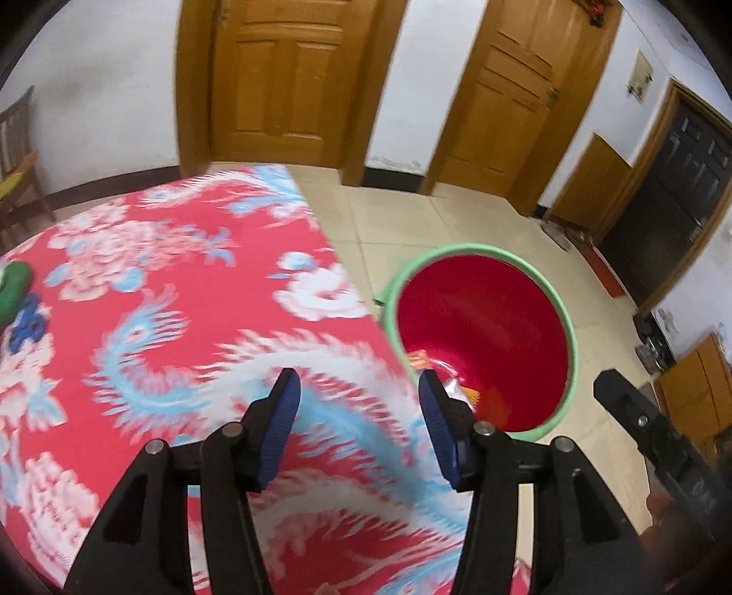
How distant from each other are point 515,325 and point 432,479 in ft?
0.983

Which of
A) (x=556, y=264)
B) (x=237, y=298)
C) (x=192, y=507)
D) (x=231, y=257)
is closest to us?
(x=192, y=507)

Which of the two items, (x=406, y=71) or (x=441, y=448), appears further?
(x=406, y=71)

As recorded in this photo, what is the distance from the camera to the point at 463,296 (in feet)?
1.276

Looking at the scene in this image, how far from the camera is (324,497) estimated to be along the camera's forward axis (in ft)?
0.419

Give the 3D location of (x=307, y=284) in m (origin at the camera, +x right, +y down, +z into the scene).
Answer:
(-0.044, -0.015, 0.221)

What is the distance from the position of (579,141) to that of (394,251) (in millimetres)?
1638

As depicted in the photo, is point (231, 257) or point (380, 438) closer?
point (380, 438)

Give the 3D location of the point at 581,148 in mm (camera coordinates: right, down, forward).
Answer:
(1543, -1091, 1300)

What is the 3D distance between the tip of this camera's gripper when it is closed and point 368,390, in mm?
49

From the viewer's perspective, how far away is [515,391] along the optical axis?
0.362 m

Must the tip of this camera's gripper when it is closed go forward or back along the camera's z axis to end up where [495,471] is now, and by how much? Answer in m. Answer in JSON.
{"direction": "back", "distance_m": 0.073}

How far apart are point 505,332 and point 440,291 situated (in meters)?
0.129

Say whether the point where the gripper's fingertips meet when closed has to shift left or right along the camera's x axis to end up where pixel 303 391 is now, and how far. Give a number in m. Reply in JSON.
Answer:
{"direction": "left", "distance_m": 0.036}

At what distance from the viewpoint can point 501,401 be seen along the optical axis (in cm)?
39.1

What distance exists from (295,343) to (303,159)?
5.116 ft

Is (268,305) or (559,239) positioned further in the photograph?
(559,239)

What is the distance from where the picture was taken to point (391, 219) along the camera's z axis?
131.3 centimetres

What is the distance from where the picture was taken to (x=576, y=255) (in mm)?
1681

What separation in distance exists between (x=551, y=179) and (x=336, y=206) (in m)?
1.518

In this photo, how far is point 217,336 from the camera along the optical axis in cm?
17.6

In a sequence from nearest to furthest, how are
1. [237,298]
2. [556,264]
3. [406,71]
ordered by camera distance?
[237,298] → [406,71] → [556,264]

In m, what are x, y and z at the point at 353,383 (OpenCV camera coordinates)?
(-0.006, 0.052, 0.176)

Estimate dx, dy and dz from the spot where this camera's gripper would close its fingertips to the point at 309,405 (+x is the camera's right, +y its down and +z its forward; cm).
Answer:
(-3.2, 2.8, 3.1)

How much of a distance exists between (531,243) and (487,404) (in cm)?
152.3

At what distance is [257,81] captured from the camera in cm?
104.9

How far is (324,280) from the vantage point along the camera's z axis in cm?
22.7
